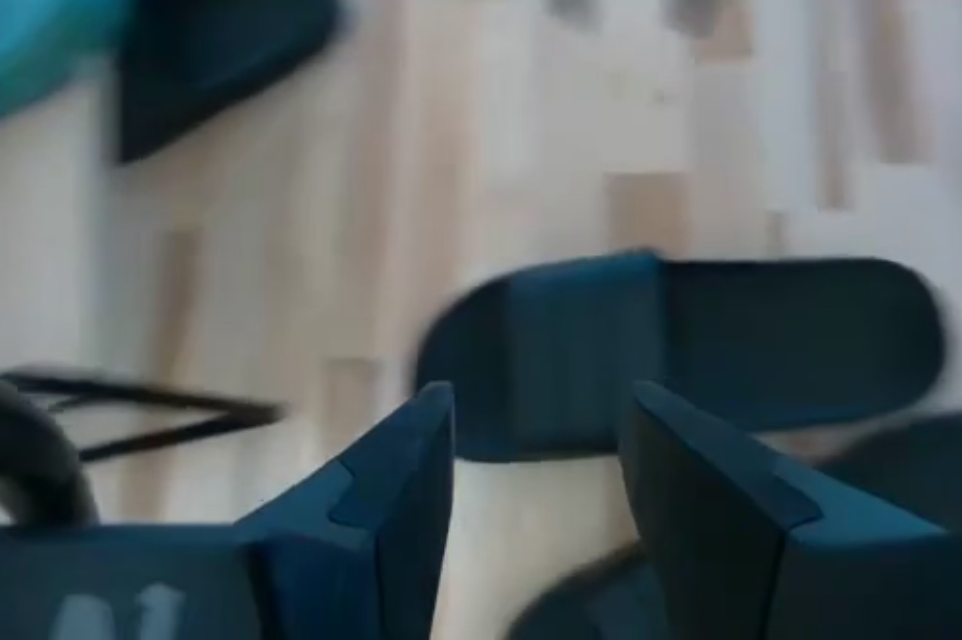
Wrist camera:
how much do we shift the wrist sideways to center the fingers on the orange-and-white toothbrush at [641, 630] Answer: I don't see an orange-and-white toothbrush.
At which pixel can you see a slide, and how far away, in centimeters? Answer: [691, 348], 31.5 centimeters
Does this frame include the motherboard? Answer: No.
